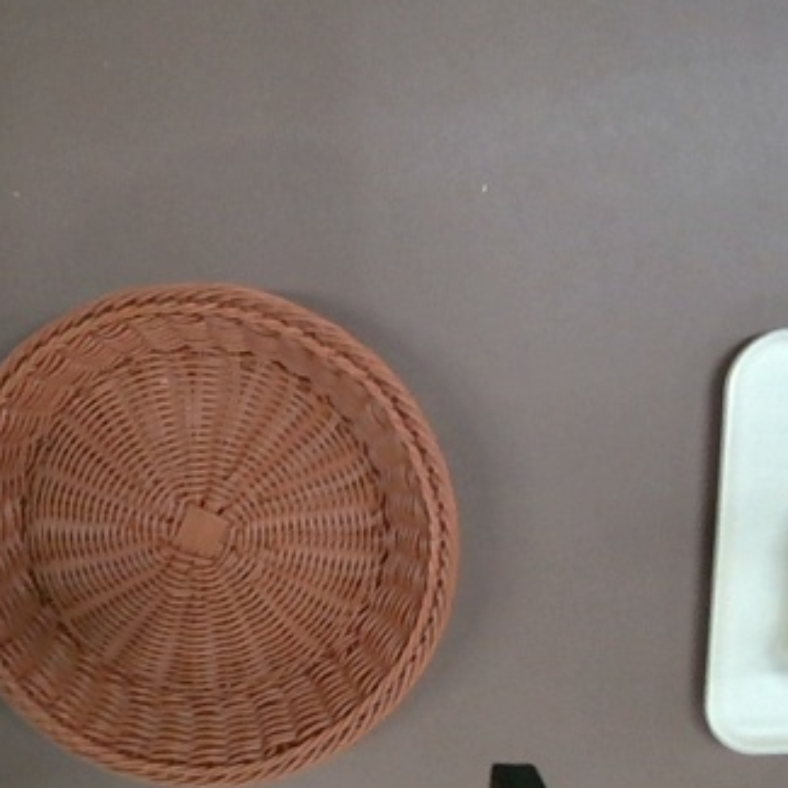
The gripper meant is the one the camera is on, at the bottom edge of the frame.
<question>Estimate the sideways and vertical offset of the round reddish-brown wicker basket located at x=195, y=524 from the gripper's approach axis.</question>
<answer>42 mm left and 43 mm down</answer>
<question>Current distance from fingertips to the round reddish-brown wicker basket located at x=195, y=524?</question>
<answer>401 mm</answer>
